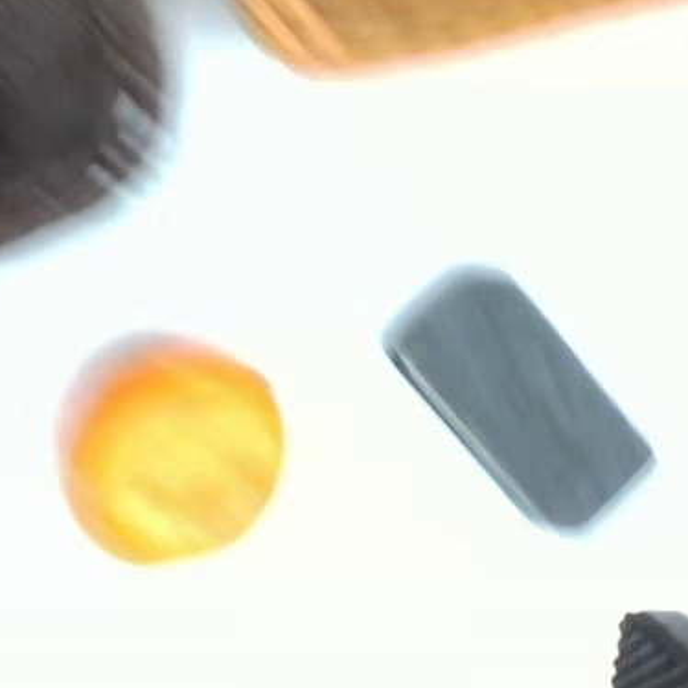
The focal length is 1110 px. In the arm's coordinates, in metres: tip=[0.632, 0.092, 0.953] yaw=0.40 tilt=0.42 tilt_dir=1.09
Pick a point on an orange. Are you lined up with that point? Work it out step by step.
Orange: pixel (172, 449)
Where the gripper would land: (1, 378)
Error right in the image ≈ 0.045 m
Error up in the image ≈ -0.019 m
Image right, in the arm's axes = (cos(yaw), sin(yaw)) = (cos(0.40), sin(0.40)) = (0.921, 0.389)
Image up, in the arm's axes = (-sin(yaw), cos(yaw)) = (-0.389, 0.921)
Move = error right × image right + error up × image up = 0.045 × (0.921, 0.389) + (-0.019) × (-0.389, 0.921) = (0.049, 0.000) m
Target = tip + move = (0.632, 0.092) + (0.049, 0.000) = (0.681, 0.092) m
Distance to move = √(0.049² + 0.000²) = 0.049 m
Lined up (within 0.02 m)? 0.049 ≥ 0.02, so no
